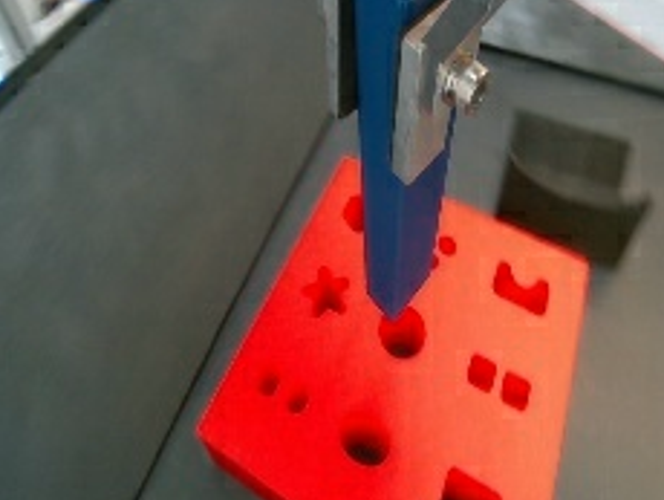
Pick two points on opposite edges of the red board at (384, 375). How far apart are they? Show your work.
Actual size ≈ 22.8 cm
Edges: (257, 318), (557, 453)
Size in pixels = √((557 − 257)² + (453 − 318)²) = 329 px
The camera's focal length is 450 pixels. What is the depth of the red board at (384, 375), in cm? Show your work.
Distance from the camera = focal length × actual size ÷ size in pixels = 450 × 22.8 ÷ 329 = 31.2 cm
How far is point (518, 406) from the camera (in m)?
0.337
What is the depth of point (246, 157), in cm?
45.4
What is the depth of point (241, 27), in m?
0.472
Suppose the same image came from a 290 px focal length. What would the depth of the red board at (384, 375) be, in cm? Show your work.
Distance from the camera = focal length × actual size ÷ size in pixels = 290 × 22.8 ÷ 329 = 20.1 cm
